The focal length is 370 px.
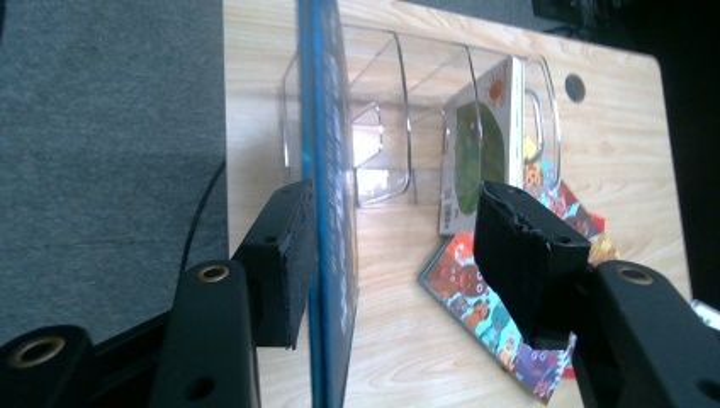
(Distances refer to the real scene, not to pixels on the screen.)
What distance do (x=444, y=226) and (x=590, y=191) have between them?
1.011ft

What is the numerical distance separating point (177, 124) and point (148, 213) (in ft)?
0.786

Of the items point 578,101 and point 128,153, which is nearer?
point 578,101

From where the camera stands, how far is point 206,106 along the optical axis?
99.2 centimetres

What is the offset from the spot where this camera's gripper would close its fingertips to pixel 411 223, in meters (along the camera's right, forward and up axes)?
(0.054, 0.346, -0.022)

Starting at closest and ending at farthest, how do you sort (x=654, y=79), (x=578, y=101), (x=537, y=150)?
(x=537, y=150), (x=578, y=101), (x=654, y=79)

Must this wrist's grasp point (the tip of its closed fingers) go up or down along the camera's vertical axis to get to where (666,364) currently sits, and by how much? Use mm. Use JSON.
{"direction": "down", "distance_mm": 19}

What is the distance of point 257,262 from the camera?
7.4 cm

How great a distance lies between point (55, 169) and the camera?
2.779 feet

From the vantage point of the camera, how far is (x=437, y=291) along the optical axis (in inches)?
17.26

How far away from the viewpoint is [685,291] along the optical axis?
26.52 inches

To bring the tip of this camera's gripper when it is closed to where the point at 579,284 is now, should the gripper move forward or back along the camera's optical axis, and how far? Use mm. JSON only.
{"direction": "back", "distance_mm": 38}

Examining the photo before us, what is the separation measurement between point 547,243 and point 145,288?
1012mm

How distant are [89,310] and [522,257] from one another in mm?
1036

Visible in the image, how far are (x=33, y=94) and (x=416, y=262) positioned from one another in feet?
3.190

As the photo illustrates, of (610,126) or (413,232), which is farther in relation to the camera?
(610,126)

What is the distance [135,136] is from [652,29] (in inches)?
70.69

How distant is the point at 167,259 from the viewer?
0.919 meters

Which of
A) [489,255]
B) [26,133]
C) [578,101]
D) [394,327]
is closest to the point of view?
[489,255]

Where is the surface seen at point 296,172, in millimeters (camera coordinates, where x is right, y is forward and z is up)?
(-70, 406, 35)

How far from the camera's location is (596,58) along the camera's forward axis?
0.640 metres

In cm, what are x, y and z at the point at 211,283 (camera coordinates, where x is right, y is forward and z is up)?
(-2.7, 6.7, -1.4)

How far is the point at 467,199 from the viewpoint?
1.379ft

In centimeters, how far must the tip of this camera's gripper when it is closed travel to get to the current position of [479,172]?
31.8

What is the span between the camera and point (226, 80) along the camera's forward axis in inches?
15.21

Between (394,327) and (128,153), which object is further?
(128,153)

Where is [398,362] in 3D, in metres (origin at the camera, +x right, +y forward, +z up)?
(0.045, 0.431, -0.186)
